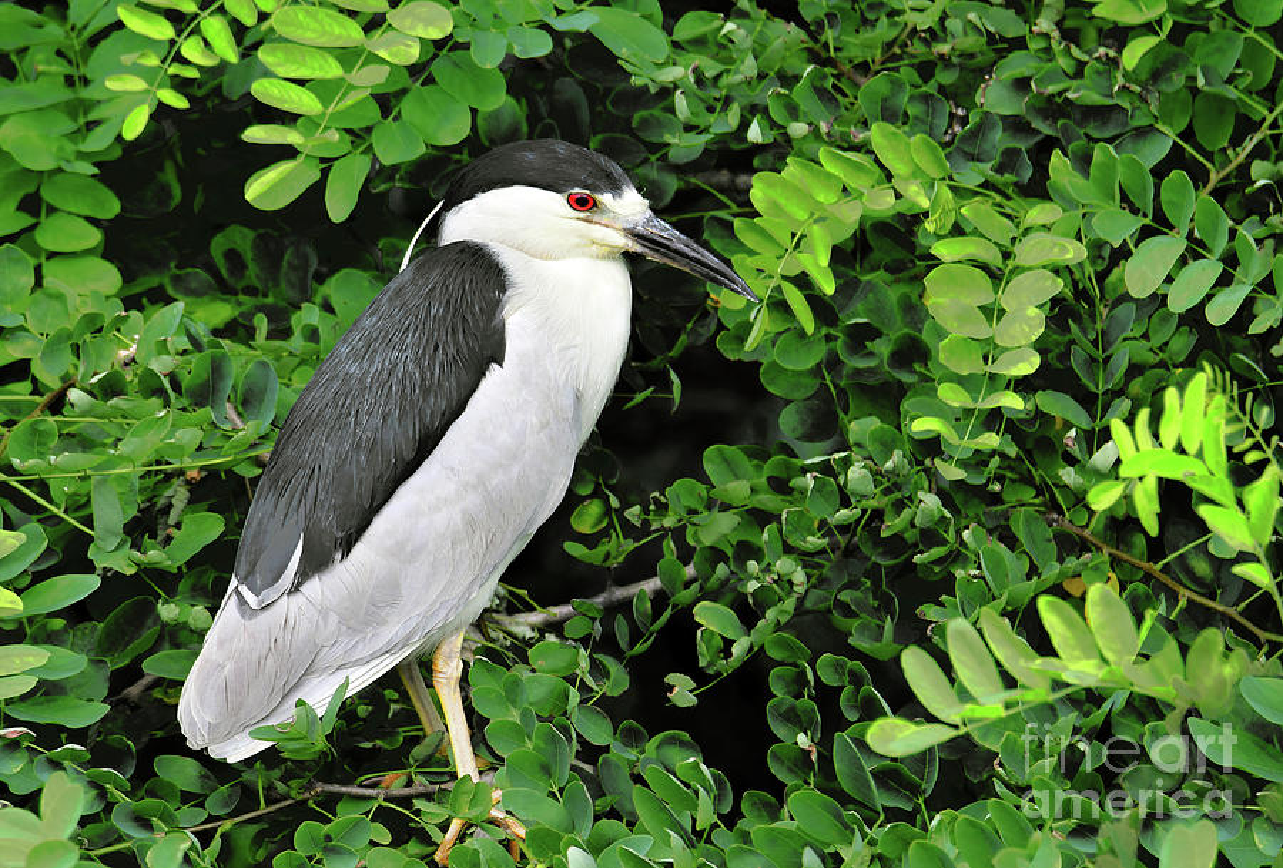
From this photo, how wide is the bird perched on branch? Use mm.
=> 144 millimeters
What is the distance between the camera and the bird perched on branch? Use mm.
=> 997 millimeters
